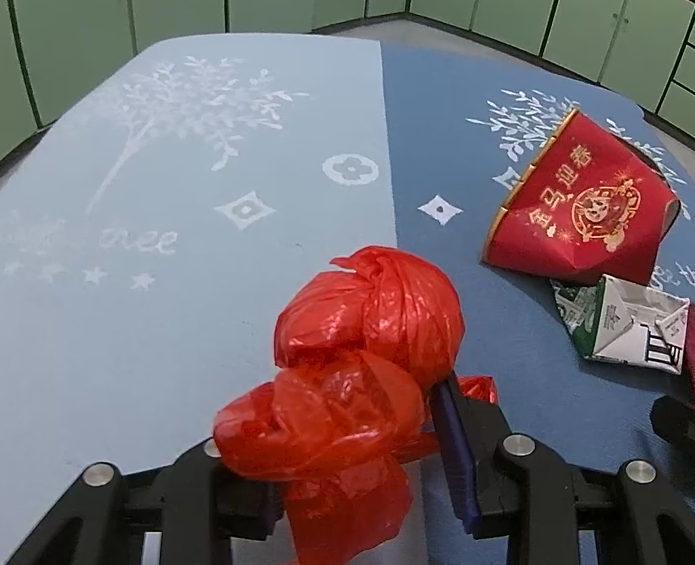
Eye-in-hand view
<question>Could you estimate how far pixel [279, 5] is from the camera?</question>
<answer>Approximately 154.7 centimetres</answer>
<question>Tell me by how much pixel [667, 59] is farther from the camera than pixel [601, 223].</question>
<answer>Approximately 119.8 centimetres</answer>
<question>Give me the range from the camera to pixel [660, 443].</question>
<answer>Approximately 13.1 centimetres</answer>
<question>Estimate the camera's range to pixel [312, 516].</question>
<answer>Approximately 8.1 centimetres</answer>
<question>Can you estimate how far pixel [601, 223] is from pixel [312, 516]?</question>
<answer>Approximately 16.6 centimetres</answer>
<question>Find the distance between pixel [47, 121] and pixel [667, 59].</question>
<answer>Approximately 269.0 centimetres</answer>
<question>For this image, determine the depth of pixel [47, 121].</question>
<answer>Approximately 109.5 centimetres</answer>
